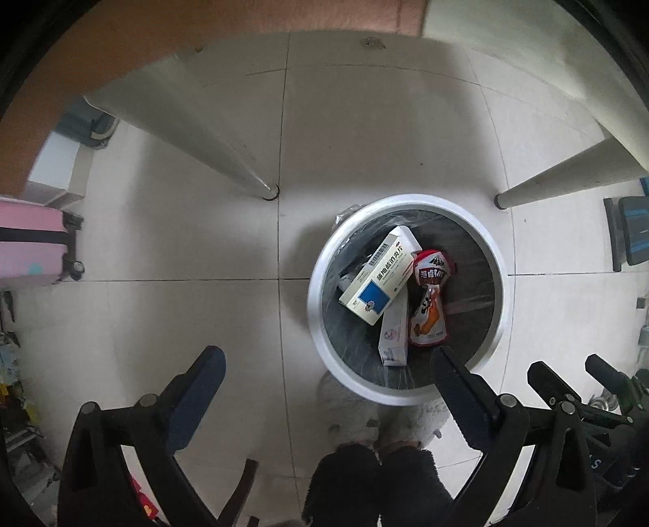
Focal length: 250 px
(1) Estimate the camera's range to the red snack packet.
A) 36.9 cm
B) 21.5 cm
C) 12.5 cm
Solution: A) 36.9 cm
(2) Given the round white trash bin and the cream medicine box, return the one closer to the camera.
A) the cream medicine box
B) the round white trash bin
Solution: B) the round white trash bin
(3) Q: distance between the red snack packet @ (430,300) and the round white trash bin @ (321,324)?
A) 8.6 cm
B) 13.1 cm
C) 20.0 cm
Solution: C) 20.0 cm
